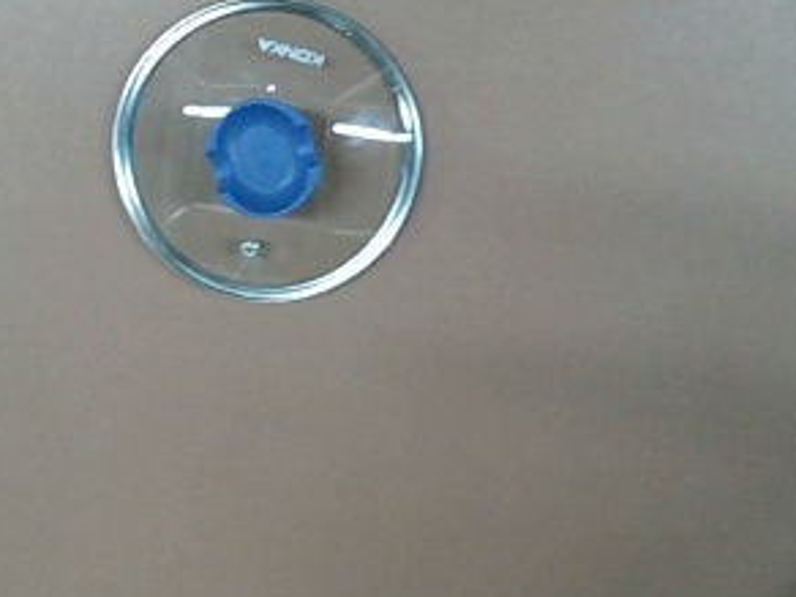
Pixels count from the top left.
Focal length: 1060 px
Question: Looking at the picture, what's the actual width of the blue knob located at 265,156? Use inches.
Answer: 2.1 inches

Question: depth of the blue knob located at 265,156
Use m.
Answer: 0.546 meters

